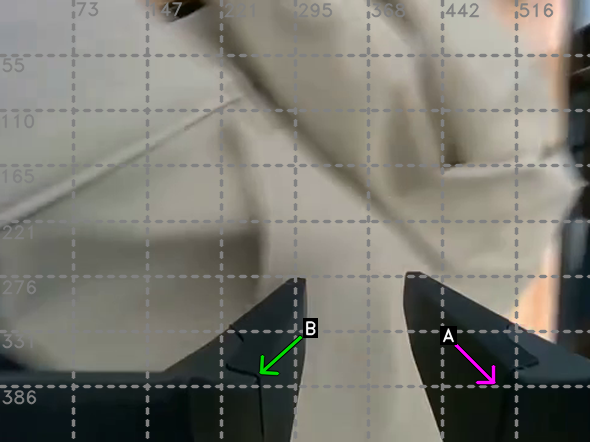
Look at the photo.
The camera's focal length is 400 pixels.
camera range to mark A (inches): 2.4
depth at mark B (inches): 2.5
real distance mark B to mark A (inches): 1.5
